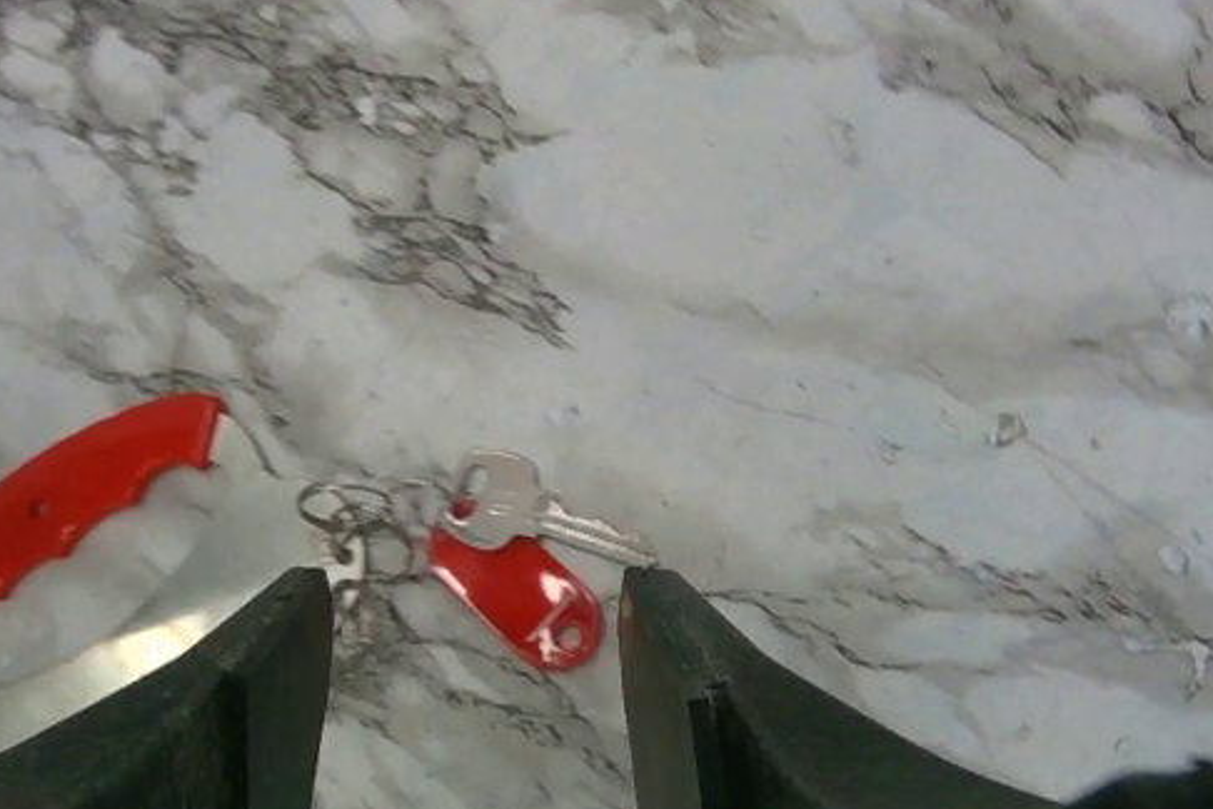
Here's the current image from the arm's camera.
Which of the red handle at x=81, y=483 or the silver key at x=507, y=503 would a right-to-left scan of the image pass over first?
=> The silver key
Claim one: the silver key at x=507, y=503 sits left of the red handle. Claim two: the silver key at x=507, y=503 sits right of the red handle. Which claim is false, the first claim or the second claim?
=> The first claim
